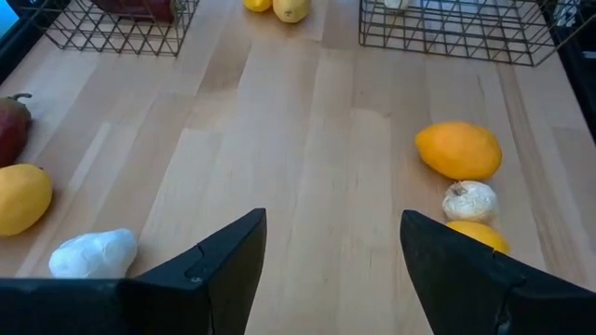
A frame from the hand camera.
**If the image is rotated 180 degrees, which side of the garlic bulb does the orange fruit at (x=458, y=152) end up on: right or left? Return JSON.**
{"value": "left"}

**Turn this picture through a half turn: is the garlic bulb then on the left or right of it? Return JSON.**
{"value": "right"}

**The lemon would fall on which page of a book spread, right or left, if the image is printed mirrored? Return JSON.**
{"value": "right"}

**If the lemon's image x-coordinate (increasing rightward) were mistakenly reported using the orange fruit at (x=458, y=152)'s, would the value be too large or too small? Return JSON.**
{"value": "too large"}

